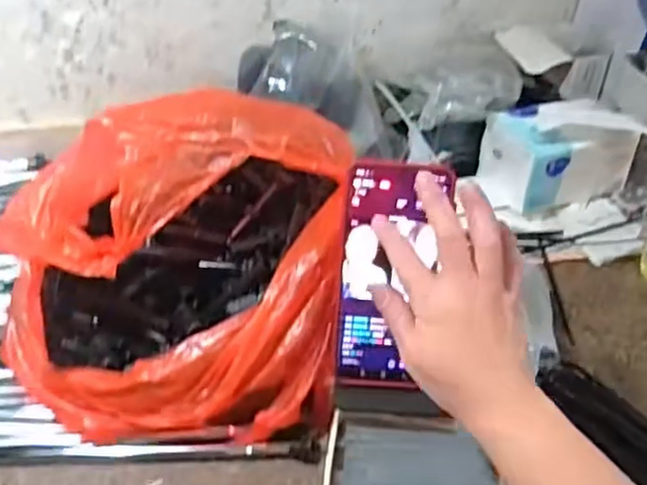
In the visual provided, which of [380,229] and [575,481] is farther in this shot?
[380,229]

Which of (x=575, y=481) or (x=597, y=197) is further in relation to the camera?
(x=597, y=197)

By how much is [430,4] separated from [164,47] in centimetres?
31.3

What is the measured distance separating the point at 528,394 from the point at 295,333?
18.5 centimetres

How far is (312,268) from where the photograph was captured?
0.504 meters

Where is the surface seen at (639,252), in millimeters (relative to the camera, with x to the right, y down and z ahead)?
(342, 11, 713)

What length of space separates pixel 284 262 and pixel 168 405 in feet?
0.437

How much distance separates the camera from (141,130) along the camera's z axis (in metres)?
0.531

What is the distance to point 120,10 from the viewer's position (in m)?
0.715

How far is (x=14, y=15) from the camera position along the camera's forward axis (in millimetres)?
688

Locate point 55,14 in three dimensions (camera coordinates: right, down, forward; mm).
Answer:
(-264, -225, 700)

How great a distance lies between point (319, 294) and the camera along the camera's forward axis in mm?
509

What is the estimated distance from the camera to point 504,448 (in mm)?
376

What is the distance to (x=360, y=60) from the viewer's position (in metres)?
0.836

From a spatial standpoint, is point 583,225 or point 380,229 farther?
point 583,225

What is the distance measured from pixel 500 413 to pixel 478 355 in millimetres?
35

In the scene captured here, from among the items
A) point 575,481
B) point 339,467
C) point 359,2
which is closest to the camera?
point 575,481

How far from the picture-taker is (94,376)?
1.626 ft

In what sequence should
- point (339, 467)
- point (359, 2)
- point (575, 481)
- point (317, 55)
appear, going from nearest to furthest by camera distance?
point (575, 481), point (339, 467), point (317, 55), point (359, 2)

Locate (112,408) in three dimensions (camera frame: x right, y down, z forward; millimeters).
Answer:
(-151, 121, 498)

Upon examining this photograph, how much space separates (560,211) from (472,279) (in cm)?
38.4

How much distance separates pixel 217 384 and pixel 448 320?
0.189 metres

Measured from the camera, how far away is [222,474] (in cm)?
51.8
